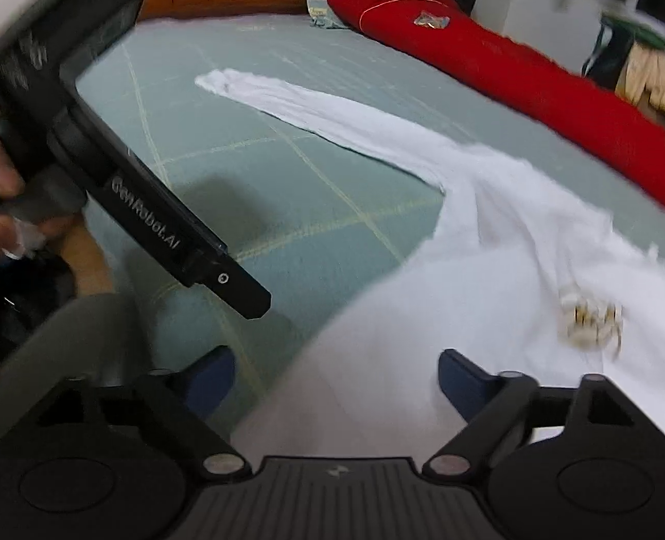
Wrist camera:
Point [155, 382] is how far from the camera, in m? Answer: 0.085 meters.
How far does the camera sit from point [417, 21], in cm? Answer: 86.9 centimeters.
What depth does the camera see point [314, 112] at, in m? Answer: 0.496 meters.
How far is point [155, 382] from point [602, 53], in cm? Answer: 210.7 centimeters.
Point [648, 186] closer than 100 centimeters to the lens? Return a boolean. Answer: True
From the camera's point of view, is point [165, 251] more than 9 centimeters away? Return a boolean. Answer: True
